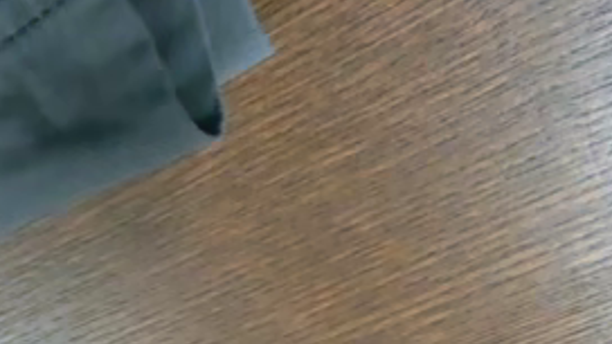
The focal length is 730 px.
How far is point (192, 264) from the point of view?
174 millimetres

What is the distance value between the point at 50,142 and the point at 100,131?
11 millimetres

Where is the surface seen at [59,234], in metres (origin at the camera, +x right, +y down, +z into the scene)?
(-0.060, 0.015, 0.172)

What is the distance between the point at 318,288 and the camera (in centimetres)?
17.6

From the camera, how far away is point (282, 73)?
0.159 m

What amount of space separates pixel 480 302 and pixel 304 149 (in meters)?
0.056

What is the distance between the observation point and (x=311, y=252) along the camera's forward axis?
173mm

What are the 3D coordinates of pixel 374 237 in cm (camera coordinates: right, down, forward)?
(1.5, 1.5, 17.1)

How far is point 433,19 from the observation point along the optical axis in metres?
0.154

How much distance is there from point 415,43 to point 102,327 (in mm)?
102

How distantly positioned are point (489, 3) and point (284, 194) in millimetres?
57

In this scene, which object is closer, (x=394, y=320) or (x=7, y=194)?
(x=7, y=194)

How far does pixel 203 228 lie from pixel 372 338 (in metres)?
0.050

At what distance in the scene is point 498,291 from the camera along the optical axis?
176 millimetres

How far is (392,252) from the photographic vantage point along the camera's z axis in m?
0.172

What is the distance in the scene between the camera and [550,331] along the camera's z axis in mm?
179

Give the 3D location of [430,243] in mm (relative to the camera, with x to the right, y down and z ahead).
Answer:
(28, 17, 172)

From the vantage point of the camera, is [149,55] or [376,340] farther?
[376,340]

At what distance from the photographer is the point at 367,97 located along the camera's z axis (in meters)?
0.160

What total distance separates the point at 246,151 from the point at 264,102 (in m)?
0.012
